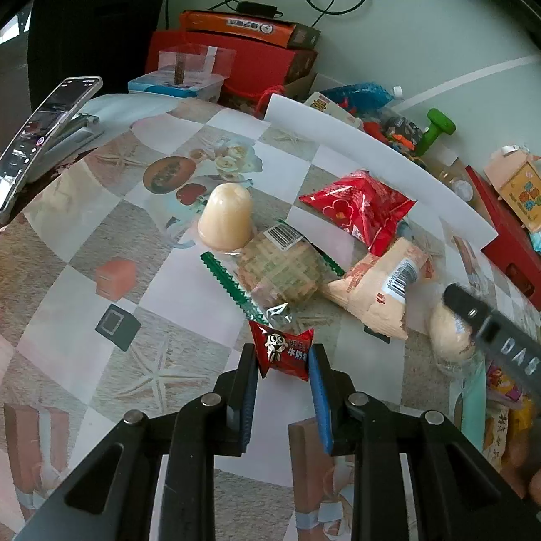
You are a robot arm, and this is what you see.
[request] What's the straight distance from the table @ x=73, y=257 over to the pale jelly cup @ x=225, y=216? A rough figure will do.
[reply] 0.11 metres
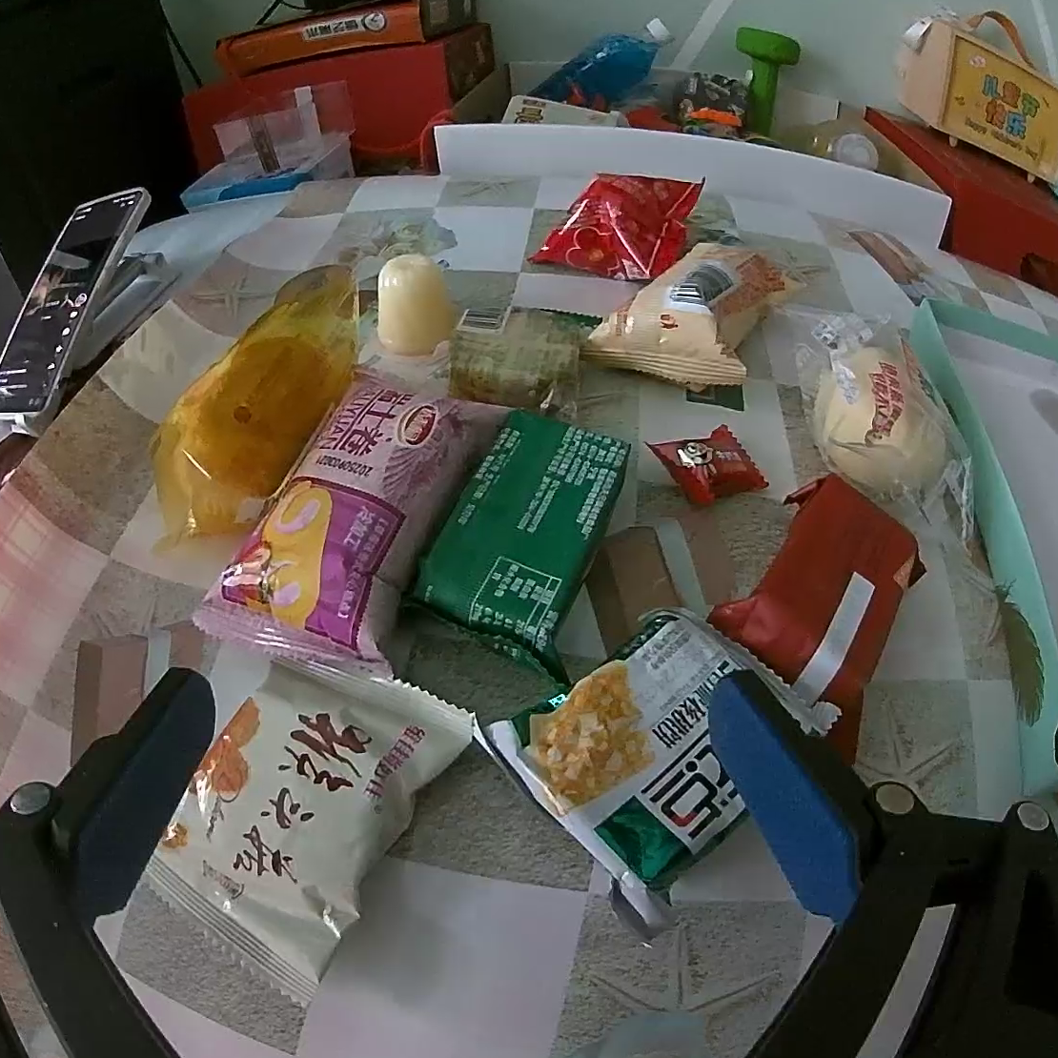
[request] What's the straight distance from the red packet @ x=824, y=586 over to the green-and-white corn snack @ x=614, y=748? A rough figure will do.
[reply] 0.08 metres
